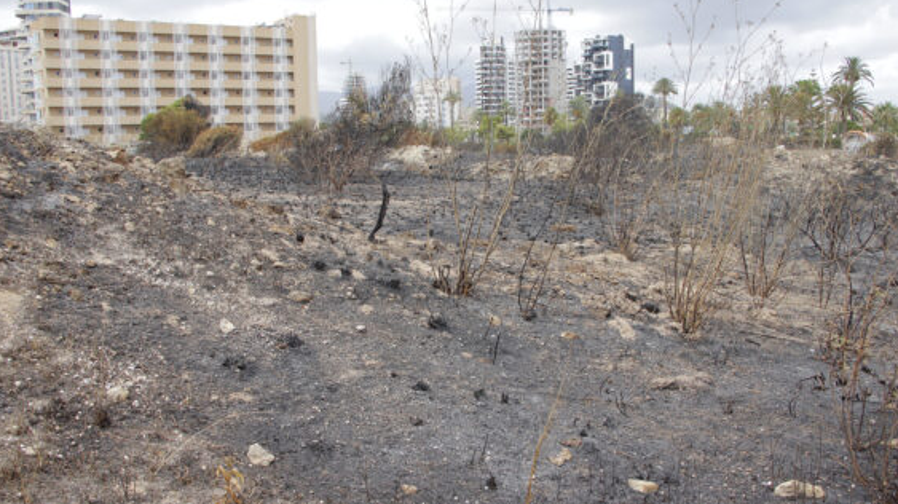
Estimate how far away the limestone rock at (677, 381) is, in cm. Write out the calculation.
Edge pixels: (649, 385), (711, 380)
Actual size ≈ 33.3 cm
Apparent size = √((711 − 649)² + (385 − 380)²) = 62 px
Focal length ≈ 690 px
Depth = focal length × actual size ÷ apparent size = 690 × 33.3 ÷ 62 = 370.6 cm
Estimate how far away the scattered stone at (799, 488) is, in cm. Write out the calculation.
Edge pixels: (773, 490), (825, 490)
Actual size ≈ 18.3 cm
Apparent size = 825 − 773 = 52 px
Depth = focal length × actual size ÷ apparent size = 690 × 18.3 ÷ 52 = 242.8 cm
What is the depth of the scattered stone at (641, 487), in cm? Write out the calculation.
Edge pixels: (627, 484), (658, 489)
Actual size ≈ 11.7 cm
Apparent size = √((658 − 627)² + (489 − 484)²) = 31 px
Depth = focal length × actual size ÷ apparent size = 690 × 11.7 ÷ 31 = 260.4 cm
